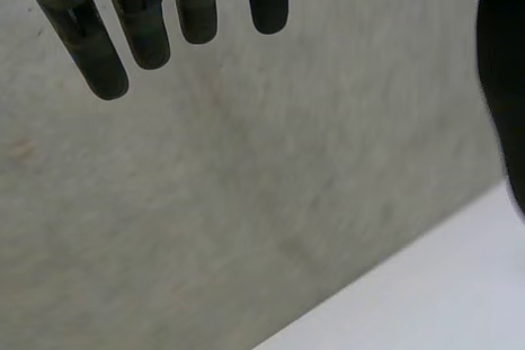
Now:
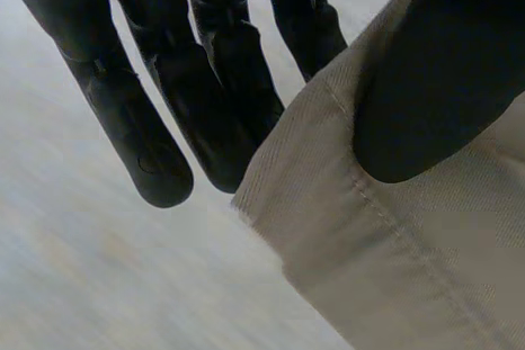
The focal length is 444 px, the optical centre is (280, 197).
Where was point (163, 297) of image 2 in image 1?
[61, 201]
